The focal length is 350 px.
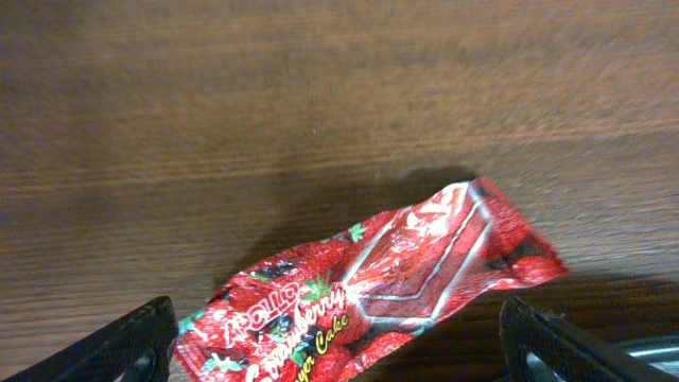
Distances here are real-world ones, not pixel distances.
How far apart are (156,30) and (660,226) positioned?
22.1cm

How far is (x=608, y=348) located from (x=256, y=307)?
0.103m

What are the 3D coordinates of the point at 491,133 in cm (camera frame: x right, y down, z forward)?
(6.1, -2.4, 13.9)

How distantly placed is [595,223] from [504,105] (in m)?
0.059

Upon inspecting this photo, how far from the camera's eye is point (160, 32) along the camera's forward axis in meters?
0.143

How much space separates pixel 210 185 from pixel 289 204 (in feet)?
0.109

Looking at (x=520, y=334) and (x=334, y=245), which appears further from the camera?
(x=334, y=245)

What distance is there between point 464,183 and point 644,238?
0.078 meters

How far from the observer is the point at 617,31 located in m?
0.139

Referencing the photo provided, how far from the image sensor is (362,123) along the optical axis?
0.140m

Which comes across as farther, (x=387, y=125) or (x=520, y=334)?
(x=387, y=125)

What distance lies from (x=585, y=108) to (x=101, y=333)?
0.575 feet

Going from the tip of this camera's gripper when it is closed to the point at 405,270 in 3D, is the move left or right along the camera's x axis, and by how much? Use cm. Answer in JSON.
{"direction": "right", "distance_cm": 2.5}

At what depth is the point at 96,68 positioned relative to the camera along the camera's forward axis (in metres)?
0.143

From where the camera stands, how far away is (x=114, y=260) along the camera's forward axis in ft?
0.458

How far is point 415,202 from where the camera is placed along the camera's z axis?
13.8 cm

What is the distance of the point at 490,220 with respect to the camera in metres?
0.125

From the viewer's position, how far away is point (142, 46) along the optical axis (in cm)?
14.3

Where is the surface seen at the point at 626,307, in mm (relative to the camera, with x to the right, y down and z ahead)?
(111, 45, 133)

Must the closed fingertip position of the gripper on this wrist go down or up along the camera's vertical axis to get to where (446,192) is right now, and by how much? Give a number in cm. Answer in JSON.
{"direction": "up", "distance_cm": 3.3}

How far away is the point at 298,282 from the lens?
12.6cm

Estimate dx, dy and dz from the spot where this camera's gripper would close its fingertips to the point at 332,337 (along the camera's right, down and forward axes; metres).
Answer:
(-0.002, 0.020, 0.032)

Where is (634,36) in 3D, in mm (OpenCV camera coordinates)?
(120, -63, 139)

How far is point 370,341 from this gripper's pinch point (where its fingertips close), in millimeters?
39
